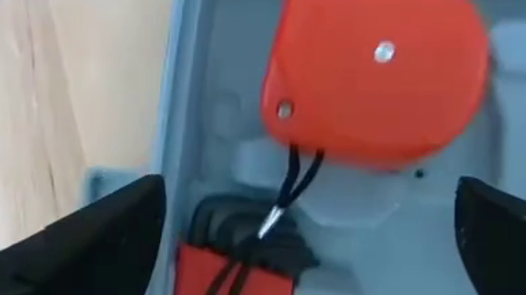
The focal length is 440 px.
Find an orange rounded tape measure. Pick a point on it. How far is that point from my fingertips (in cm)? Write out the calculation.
Where the fingertips would meet: pixel (313, 199), depth ≈ 11.0 cm
Orange rounded tape measure: pixel (379, 68), depth ≈ 11.2 cm
Ahead = object depth − fingertip depth = 11.2 − 11.0 = 0.2 cm
Right of the fingertips ≈ 1.7 cm
Down from the fingertips ≈ -3.3 cm
Straight-line distance = √(ahead² + right² + down²) = √(0.2² + 1.7² + (-3.3)²) = 3.7 cm
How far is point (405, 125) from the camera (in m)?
0.110
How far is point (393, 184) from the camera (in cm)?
13.3
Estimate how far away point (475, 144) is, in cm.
13.4
